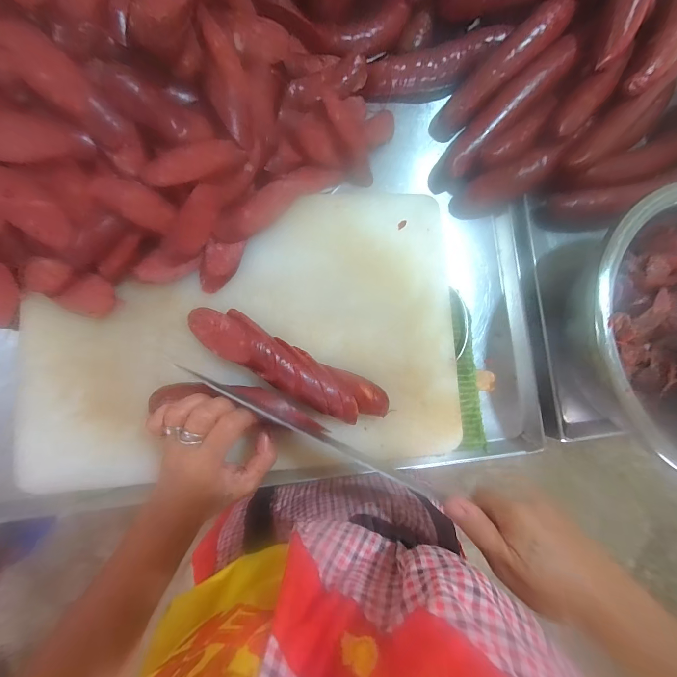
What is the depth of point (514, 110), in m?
0.361
